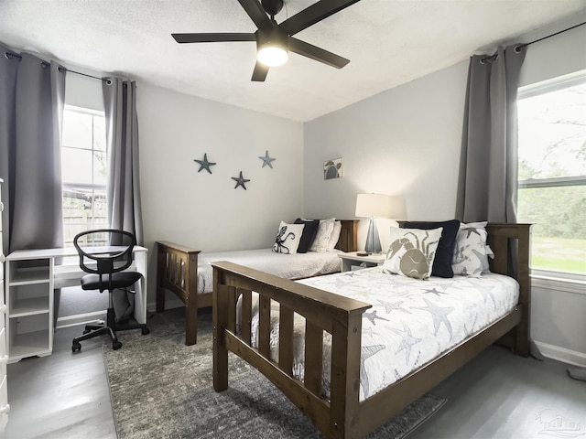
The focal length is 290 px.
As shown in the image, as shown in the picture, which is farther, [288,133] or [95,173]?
[288,133]

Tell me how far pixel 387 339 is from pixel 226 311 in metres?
0.92

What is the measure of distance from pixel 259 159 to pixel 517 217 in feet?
9.33

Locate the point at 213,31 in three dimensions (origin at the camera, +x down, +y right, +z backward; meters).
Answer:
(-1.40, -0.59, -2.17)

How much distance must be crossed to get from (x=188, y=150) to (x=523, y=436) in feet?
11.5

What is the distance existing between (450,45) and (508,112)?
2.31 ft

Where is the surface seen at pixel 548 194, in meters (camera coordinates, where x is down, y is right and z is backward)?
(-0.19, 1.92, -2.18)

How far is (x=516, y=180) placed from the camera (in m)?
2.24

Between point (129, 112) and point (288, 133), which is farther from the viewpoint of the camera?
point (288, 133)

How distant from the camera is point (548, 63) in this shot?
213cm

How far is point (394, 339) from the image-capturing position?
1121mm

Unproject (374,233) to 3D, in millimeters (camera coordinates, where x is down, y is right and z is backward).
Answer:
(150, 867, -3072)

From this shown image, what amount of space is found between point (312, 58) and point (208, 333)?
2.34m

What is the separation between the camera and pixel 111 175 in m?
2.76

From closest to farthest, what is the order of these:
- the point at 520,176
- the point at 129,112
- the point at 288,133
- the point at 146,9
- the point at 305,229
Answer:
the point at 146,9, the point at 520,176, the point at 129,112, the point at 305,229, the point at 288,133

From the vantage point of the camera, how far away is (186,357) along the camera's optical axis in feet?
6.82

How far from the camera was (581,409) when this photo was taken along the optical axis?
153 cm

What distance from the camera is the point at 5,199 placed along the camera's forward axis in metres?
2.33

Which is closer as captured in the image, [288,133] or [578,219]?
[578,219]

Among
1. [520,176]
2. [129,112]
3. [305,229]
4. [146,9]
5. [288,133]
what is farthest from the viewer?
[288,133]

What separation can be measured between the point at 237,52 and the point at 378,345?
2463mm

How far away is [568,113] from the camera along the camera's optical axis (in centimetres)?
212

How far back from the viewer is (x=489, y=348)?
225 cm
